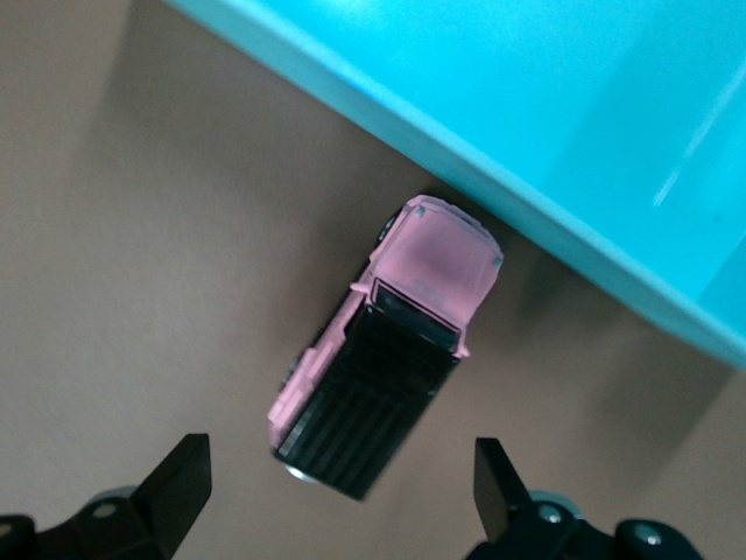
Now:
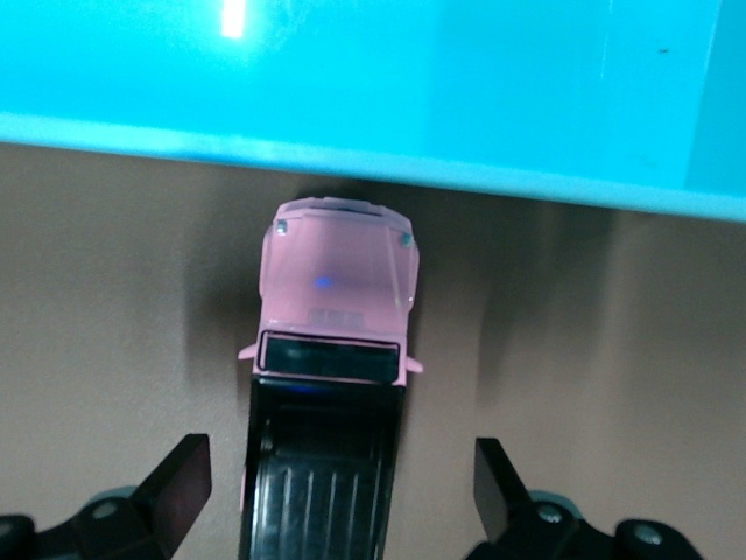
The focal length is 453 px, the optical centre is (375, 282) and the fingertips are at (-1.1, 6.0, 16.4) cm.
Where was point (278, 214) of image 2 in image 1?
[416, 199]
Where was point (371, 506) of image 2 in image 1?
[396, 430]
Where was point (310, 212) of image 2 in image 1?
[443, 211]
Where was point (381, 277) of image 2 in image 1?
[470, 279]
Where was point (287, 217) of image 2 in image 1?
[426, 207]
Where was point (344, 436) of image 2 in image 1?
[409, 374]
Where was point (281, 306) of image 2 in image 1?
[395, 266]
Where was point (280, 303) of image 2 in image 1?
[395, 264]
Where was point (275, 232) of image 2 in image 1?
[414, 213]
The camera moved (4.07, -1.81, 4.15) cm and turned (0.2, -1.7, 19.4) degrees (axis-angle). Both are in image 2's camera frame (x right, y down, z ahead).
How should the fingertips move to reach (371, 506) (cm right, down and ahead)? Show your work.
In image 1: (396, 430)
Lens distortion: small
Corrected for the turn = (396, 430) rotated by (-0.2, 1.7, -19.4) degrees = (458, 415)
Disparity in y = 415 - 506 = -91 px
Pixels from centre = 415 - 282 = 133 px
Depth = (focal length · move down - pixels from centre · move ahead) / disparity = (453 · (-1.81) - 133 · 4.15) / (-91) = (-819.93 - 551.95) / (-91) = -1371.88 / (-91) = 15.1 cm
Right of the camera = (x - centre x) · depth / focal length = (371 - 375) · 15.1 / 453 = -0.1 cm
Down from the camera = (y - centre y) · depth / focal length = (506 - 282) · 15.1 / 453 = 7.5 cm
From the fingertips = (right, down, depth) - fingertips = (-0.1, 7.5, 15.1) - (-1.1, 6.0, 16.4) = (1.0, 1.5, -1.3) cm
Is that point where the fingertips would close? maybe
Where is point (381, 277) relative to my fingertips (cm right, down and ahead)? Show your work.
In image 1: (470, 279)
Lens distortion: small
Corrected for the turn = (470, 279) rotated by (-0.2, 1.7, -19.4) degrees = (478, 247)
Disparity in x = 478 - 381 = 97 px
Pixels from centre = 478 - 375 = 103 px
Depth = (focal length · move right - pixels from centre · move ahead) / disparity = (453 · 4.07 - 103 · 4.15) / 97 = (1843.71 - 427.45) / 97 = 1416.26 / 97 = 14.6 cm
Right of the camera = (x - centre x) · depth / focal length = (381 - 375) · 14.6 / 453 = 0.2 cm
Down from the camera = (y - centre y) · depth / focal length = (277 - 282) · 14.6 / 453 = -0.2 cm
From the fingertips = (right, down, depth) - fingertips = (0.2, -0.2, 14.6) - (-1.1, 6.0, 16.4) = (1.3, -6.2, -1.8) cm
Is that point where the fingertips would close? no
